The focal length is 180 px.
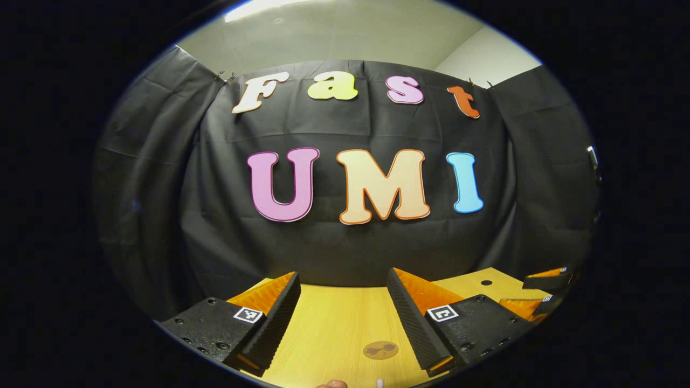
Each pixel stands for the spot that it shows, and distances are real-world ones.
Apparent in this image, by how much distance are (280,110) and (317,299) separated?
779 millimetres

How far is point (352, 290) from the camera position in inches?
21.60

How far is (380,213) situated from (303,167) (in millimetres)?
288

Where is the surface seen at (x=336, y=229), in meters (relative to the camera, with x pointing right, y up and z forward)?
(-0.025, -0.118, 0.532)

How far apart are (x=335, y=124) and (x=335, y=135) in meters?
0.048

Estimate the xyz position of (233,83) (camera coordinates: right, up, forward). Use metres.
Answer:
(-0.579, 0.672, 0.570)

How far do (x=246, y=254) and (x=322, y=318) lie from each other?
15.05 inches

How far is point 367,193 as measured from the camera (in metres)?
0.517

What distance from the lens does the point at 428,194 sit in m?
0.515

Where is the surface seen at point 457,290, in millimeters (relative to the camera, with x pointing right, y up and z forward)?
(418, -394, 443)

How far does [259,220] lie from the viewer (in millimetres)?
545

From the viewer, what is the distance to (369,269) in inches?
21.07

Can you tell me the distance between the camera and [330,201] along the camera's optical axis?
52.7 cm

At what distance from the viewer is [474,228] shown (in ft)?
1.666

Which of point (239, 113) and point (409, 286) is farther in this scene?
point (239, 113)

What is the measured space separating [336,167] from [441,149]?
0.373m

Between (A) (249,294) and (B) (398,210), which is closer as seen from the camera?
(A) (249,294)

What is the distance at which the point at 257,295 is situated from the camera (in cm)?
8.4

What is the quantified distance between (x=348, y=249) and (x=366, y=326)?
29.0cm

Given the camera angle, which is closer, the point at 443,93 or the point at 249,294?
the point at 249,294

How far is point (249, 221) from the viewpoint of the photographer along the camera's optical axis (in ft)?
1.787
